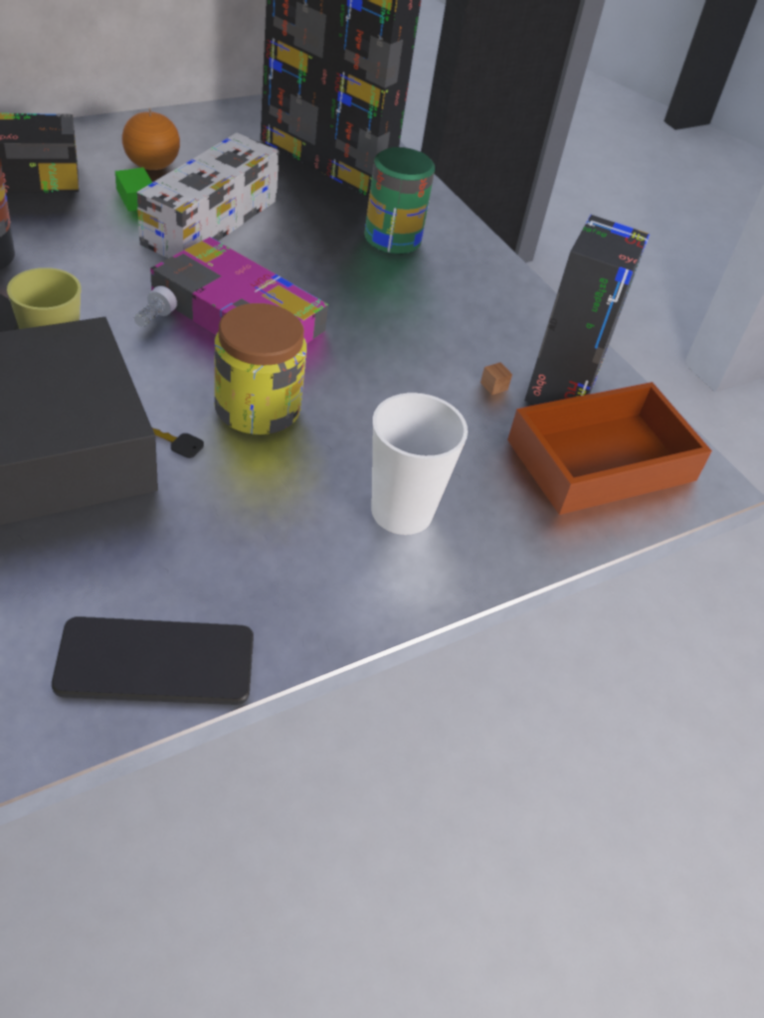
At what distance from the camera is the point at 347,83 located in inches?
50.30

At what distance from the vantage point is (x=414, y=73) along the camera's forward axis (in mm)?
3226

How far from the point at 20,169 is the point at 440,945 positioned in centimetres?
115.0

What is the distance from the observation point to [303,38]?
4.207 ft

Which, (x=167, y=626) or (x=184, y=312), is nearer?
(x=167, y=626)

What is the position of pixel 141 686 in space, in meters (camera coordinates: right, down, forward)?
(-0.190, 0.141, 0.798)

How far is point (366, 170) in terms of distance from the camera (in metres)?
1.335

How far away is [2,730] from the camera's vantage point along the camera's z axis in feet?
2.516

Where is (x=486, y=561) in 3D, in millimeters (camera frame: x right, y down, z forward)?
(98, 49, 945)

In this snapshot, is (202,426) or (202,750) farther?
(202,750)

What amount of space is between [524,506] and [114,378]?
1.356 ft

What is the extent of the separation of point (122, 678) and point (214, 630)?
0.085 m

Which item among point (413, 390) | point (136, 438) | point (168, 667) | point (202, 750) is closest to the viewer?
point (168, 667)

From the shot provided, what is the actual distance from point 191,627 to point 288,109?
82.4cm

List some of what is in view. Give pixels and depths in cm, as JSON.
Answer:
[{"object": "block", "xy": [130, 185], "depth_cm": 125.7}]

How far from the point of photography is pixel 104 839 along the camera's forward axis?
4.650 ft

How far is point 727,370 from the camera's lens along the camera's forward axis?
7.366ft

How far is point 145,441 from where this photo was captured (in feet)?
2.951
